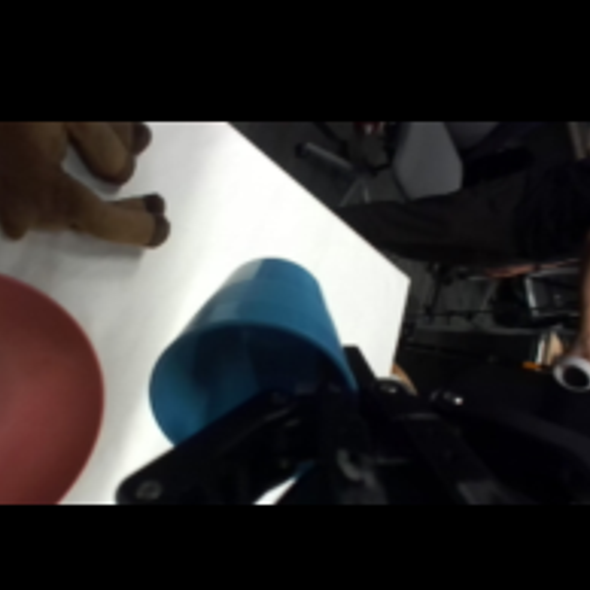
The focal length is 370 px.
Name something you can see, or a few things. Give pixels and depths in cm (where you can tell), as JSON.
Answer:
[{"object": "pink bowl", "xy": [4, 384], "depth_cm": 24.8}, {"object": "blue cup", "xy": [253, 366]}]

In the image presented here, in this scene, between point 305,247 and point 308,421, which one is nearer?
point 308,421

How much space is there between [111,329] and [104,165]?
132 millimetres

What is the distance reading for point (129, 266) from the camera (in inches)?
12.60

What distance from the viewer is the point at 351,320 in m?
0.566

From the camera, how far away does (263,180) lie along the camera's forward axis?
43.5cm

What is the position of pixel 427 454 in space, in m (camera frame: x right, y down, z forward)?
(0.030, 0.036, 0.083)

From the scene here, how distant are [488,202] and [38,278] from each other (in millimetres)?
1126

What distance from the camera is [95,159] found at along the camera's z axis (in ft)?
0.910

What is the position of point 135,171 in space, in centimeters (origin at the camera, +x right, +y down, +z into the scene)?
(-14.1, -10.9, 32.6)

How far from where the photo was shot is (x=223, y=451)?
3.48 inches

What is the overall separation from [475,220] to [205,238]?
0.954 meters

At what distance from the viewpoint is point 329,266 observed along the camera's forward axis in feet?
1.730

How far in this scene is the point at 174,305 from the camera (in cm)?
35.1

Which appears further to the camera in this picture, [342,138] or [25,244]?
[342,138]

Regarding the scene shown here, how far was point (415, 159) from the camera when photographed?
126.1 centimetres

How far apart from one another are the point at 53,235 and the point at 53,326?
0.082 metres

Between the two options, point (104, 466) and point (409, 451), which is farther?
point (104, 466)
